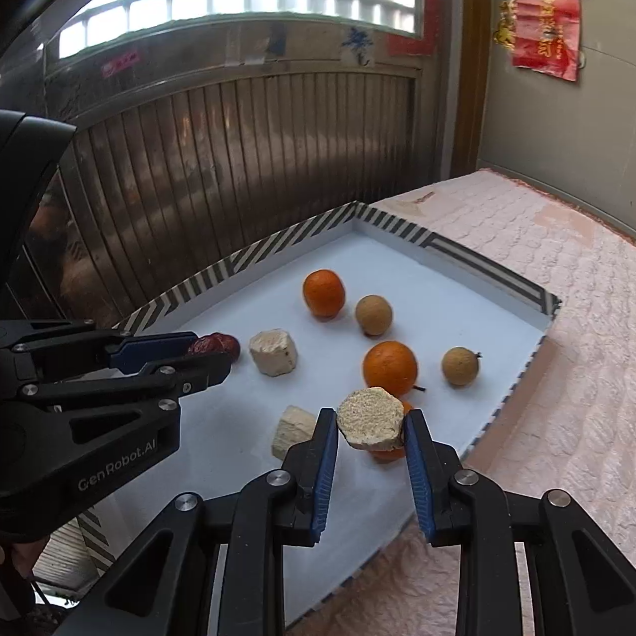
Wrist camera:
The beige crumbly chunk is roughly 1.0 in across.
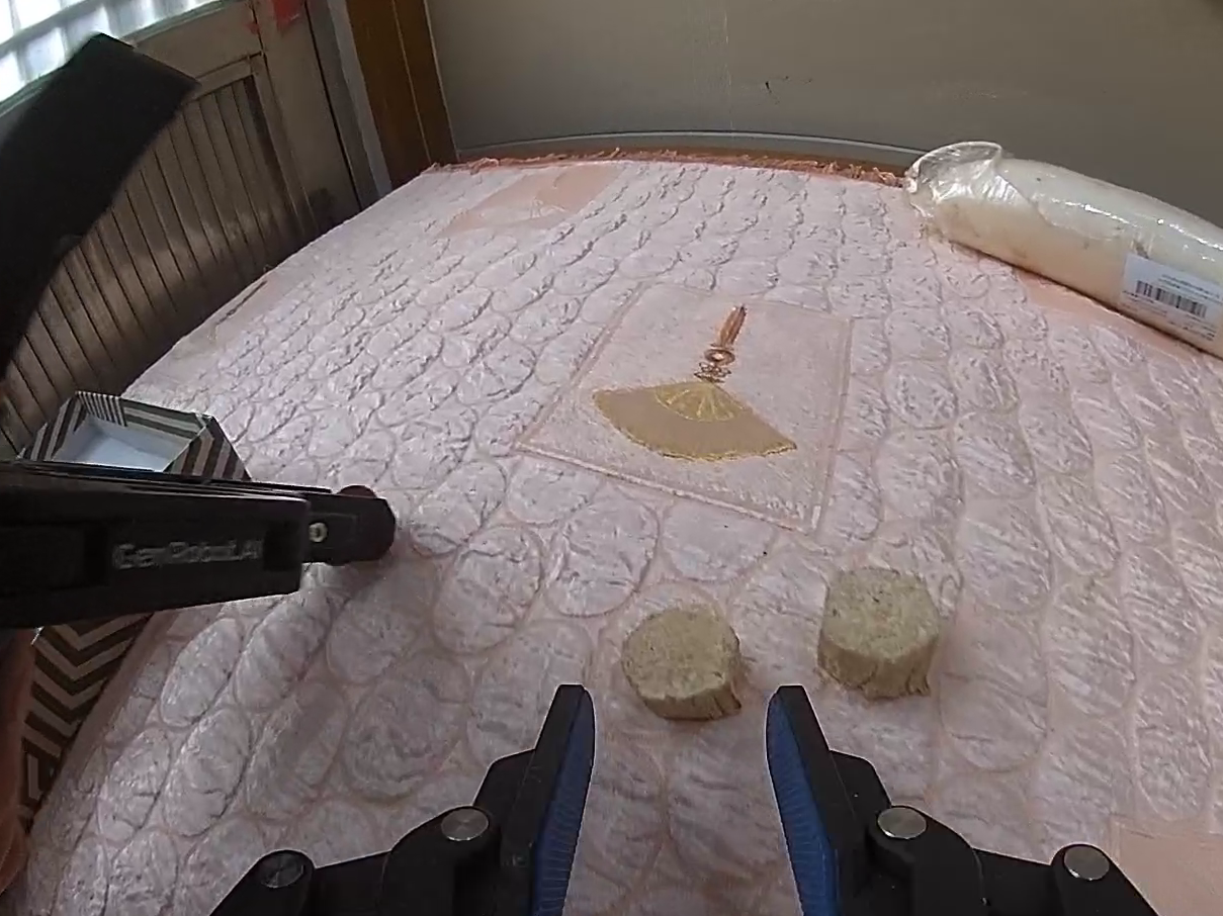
The pale round chunk is roughly 1.0 in across.
